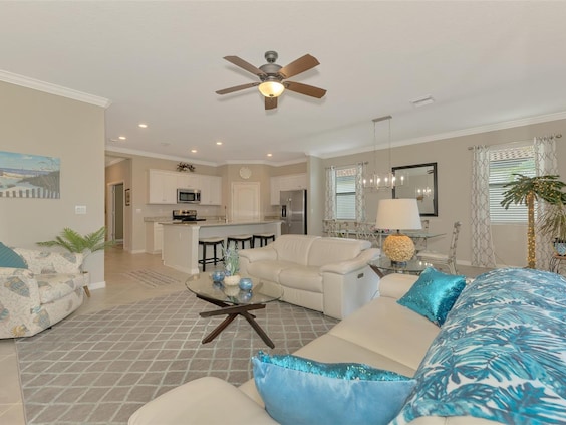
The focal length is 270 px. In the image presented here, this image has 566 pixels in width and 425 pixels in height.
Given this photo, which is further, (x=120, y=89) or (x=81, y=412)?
(x=120, y=89)

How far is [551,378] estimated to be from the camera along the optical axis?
1.81 feet

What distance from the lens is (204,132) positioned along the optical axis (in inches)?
212

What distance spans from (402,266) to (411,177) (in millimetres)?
4005

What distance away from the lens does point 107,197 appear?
848 centimetres

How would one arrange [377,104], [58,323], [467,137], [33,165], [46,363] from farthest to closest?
[467,137]
[377,104]
[33,165]
[58,323]
[46,363]

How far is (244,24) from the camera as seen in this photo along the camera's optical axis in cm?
229

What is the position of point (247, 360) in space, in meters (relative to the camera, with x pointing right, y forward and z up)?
(-0.29, 2.11, -1.17)

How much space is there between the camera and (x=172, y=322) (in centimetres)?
279

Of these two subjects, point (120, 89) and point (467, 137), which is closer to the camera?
point (120, 89)

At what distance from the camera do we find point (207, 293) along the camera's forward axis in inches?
95.0

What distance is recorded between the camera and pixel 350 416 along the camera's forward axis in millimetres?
664

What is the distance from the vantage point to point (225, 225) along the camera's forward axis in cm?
573

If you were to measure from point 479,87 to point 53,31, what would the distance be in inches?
190

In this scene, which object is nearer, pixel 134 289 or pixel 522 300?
pixel 522 300

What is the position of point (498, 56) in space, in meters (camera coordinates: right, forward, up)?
(2.23, 2.87, 1.62)

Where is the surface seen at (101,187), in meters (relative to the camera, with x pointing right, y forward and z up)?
(-2.72, 3.88, 0.38)

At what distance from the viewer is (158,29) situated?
7.64ft

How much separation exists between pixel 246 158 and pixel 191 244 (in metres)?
4.04

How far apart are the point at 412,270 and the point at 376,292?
39.7 inches

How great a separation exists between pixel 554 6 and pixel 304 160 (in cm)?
620

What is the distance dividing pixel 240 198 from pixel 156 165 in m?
2.63

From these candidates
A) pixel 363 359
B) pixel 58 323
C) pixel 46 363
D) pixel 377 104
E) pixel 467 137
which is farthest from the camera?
pixel 467 137
